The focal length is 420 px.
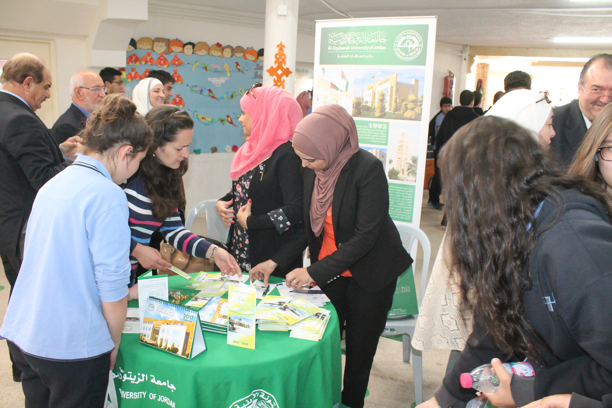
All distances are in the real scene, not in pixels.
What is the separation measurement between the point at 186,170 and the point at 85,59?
3.89 meters

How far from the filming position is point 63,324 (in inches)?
49.2

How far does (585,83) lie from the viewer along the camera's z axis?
7.55 ft

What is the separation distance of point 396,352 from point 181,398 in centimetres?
208

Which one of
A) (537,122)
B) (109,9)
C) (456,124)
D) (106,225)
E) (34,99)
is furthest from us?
(456,124)

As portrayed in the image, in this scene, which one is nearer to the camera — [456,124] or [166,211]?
[166,211]

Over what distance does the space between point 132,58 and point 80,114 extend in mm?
3007

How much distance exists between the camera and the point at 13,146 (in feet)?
7.18

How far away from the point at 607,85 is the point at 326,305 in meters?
1.86

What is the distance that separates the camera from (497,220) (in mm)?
981

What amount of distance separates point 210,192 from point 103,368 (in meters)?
5.38

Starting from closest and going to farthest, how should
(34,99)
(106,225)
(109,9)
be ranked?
(106,225)
(34,99)
(109,9)

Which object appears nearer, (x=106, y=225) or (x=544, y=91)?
(x=106, y=225)

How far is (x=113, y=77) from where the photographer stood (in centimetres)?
398

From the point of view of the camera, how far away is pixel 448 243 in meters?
1.13

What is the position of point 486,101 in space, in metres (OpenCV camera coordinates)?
(5.47, -3.10, 12.84)

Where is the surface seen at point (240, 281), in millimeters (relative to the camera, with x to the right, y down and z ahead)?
(-308, 365, 2002)

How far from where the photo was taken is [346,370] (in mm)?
2062

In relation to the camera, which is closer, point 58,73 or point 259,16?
point 58,73

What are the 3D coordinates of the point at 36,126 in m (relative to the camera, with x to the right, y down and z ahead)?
(-1.44, -0.41, 2.26)

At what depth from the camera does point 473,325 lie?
1.29m

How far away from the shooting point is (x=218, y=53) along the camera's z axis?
6.21 meters

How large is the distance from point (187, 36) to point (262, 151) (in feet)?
14.7
